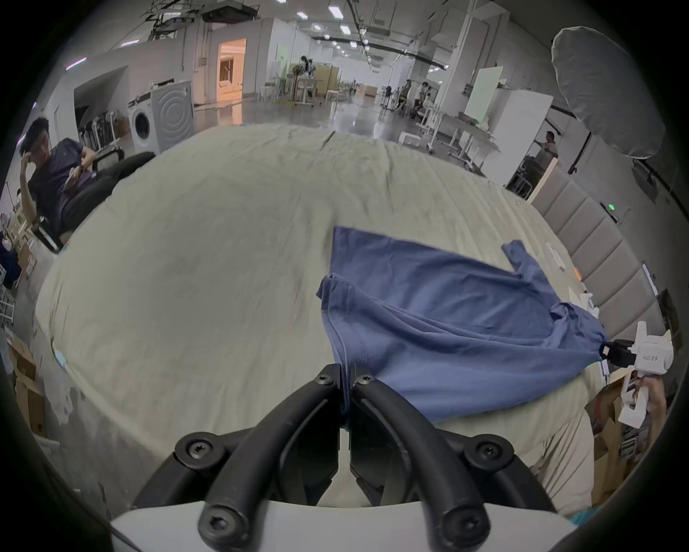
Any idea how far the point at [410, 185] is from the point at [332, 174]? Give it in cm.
22.9cm

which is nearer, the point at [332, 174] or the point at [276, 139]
The point at [332, 174]

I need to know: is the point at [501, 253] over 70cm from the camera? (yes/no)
No

